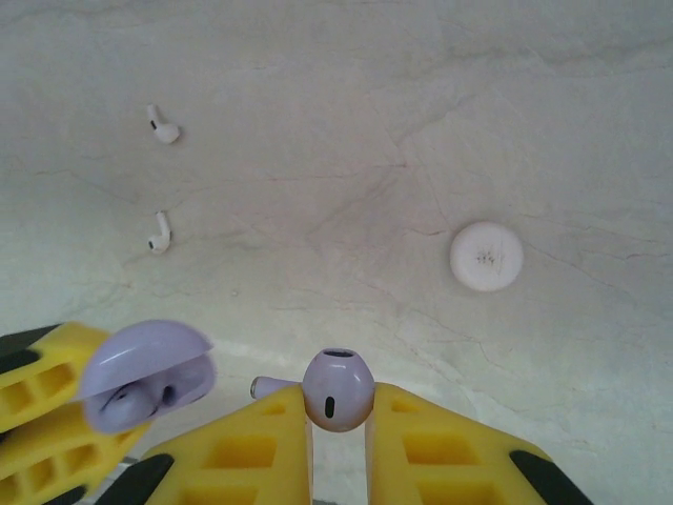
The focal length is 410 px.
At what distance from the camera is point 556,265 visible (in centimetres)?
29.7

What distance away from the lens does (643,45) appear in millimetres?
272

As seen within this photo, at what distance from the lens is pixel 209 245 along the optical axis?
1.051 ft

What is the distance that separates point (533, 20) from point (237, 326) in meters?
0.31

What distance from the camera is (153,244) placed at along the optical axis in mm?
310

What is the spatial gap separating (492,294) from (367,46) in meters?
0.20

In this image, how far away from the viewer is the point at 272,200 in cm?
31.1

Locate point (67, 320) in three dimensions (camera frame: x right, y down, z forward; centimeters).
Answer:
(-22.0, 5.5, 34.1)

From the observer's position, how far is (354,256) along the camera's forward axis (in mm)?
310

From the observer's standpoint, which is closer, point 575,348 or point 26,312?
point 575,348

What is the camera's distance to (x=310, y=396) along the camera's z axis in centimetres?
8.6

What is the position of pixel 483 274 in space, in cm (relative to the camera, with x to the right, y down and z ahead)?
(10.4, 1.4, 28.2)

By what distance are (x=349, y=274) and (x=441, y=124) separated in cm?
12.6

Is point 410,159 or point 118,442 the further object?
point 410,159

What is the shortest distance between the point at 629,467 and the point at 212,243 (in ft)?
1.19

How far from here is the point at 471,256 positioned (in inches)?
11.11

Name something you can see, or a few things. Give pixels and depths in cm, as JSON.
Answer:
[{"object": "open case", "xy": [147, 374], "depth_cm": 14.7}, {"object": "small white round disc", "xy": [485, 256], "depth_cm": 28.0}]

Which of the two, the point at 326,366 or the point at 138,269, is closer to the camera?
the point at 326,366
